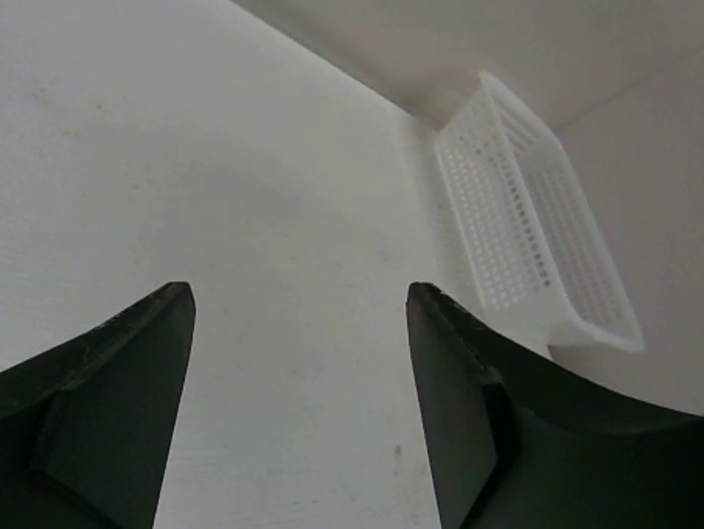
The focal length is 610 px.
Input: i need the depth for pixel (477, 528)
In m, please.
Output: The estimated depth of pixel (477, 528) from the camera is 0.091 meters.
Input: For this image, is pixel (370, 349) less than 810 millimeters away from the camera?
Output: yes
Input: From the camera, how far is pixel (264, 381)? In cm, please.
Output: Pixel (264, 381) sits 41.1 centimeters from the camera.
